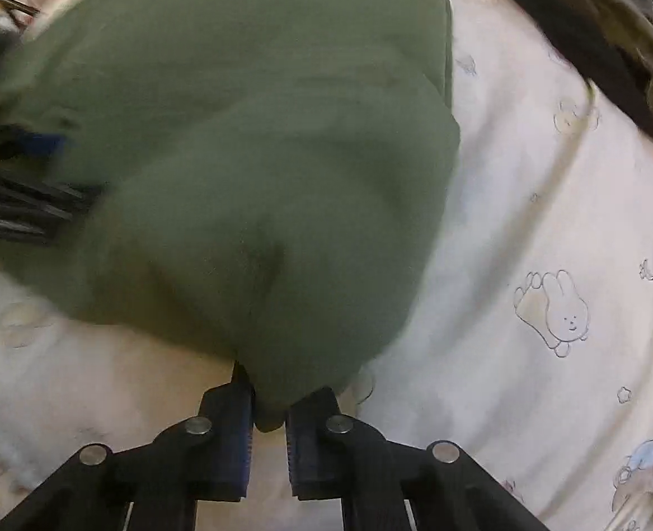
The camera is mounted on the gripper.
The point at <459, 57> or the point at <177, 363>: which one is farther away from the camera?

The point at <459, 57>.

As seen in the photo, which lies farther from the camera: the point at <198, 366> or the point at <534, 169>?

The point at <534, 169>.

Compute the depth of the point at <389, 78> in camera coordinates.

16.7 centimetres.

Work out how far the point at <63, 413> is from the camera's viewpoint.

14.5 centimetres.

